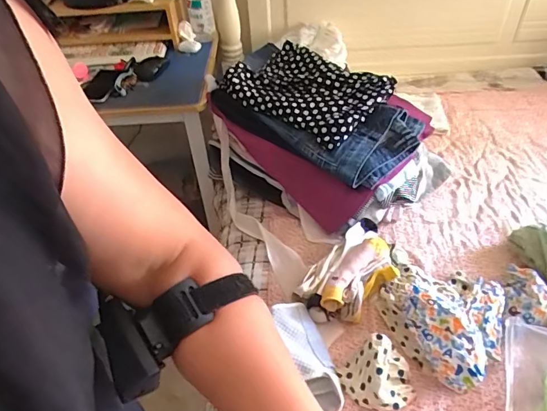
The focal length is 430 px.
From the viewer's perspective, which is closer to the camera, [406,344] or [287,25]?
[406,344]

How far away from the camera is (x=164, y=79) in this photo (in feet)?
3.69

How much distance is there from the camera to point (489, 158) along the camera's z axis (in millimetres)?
1148

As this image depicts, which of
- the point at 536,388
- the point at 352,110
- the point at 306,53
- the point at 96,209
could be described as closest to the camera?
the point at 96,209

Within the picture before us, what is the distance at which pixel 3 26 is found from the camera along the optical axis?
0.663 ft

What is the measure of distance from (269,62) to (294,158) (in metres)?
0.29

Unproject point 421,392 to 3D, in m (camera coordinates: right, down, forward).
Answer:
(0.250, 0.314, 0.729)

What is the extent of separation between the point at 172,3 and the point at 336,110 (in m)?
0.57

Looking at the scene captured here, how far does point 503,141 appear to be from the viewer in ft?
3.89

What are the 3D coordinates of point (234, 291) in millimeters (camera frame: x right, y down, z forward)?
(-29, 65, 328)

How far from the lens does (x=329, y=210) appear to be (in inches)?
37.22

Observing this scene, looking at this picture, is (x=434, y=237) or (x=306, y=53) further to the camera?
(x=306, y=53)

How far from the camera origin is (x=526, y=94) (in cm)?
135.2

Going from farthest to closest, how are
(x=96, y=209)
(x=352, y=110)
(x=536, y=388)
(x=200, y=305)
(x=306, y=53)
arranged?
(x=306, y=53)
(x=352, y=110)
(x=536, y=388)
(x=200, y=305)
(x=96, y=209)

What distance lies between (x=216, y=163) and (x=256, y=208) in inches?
6.42

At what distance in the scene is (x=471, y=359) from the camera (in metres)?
0.68

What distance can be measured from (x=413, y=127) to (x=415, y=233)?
23.4cm

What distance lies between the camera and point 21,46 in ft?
0.69

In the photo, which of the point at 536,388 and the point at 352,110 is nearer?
the point at 536,388

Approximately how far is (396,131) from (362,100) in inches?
3.92

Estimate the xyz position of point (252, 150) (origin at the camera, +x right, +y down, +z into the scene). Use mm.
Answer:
(-48, -128, 1014)

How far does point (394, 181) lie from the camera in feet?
2.99

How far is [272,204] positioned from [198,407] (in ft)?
2.48
